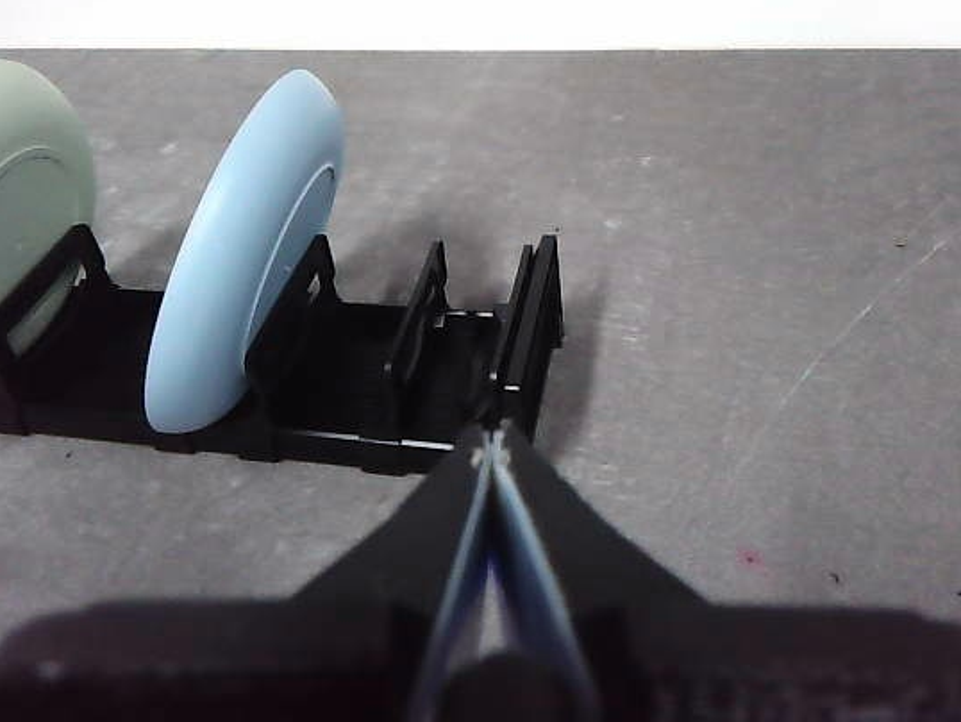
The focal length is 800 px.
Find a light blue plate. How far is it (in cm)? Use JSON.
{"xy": [267, 202], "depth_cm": 34.6}
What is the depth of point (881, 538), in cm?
37.7
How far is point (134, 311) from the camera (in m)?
0.54
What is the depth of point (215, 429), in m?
0.44
